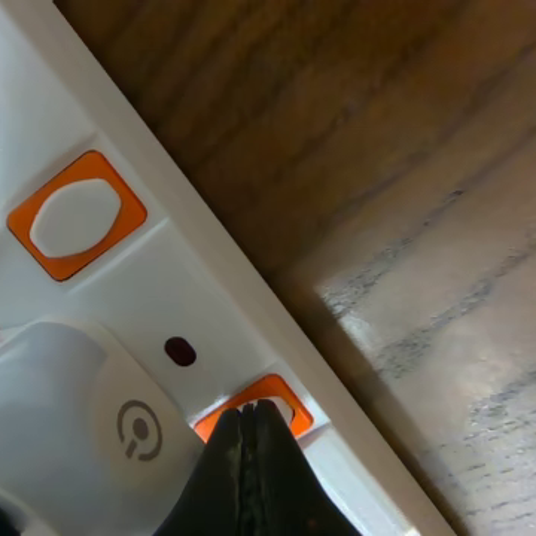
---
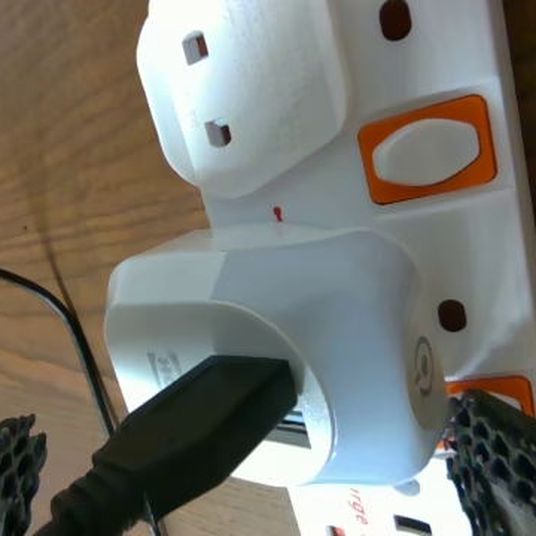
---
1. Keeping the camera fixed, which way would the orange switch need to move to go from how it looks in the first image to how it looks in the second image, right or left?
right
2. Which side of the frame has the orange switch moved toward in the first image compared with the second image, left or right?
left
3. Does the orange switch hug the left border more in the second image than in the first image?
no
